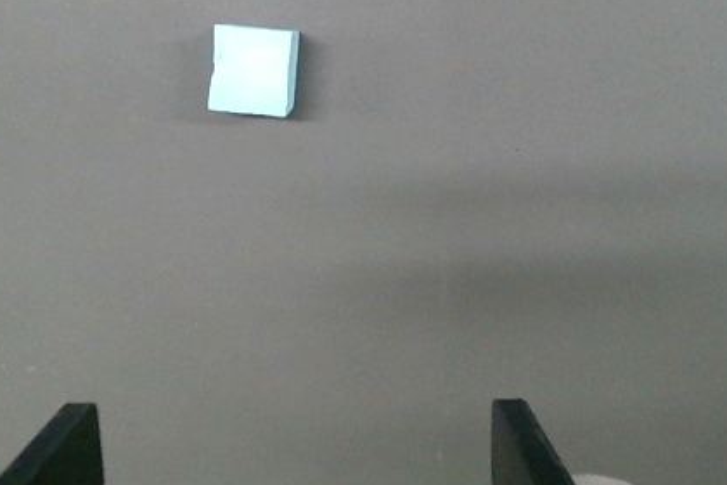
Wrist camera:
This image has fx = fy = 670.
the small sky-blue foam-like cube @ x=253, y=80 width across (inches): 2.5
the small sky-blue foam-like cube @ x=253, y=80 depth value (inches): 20.3
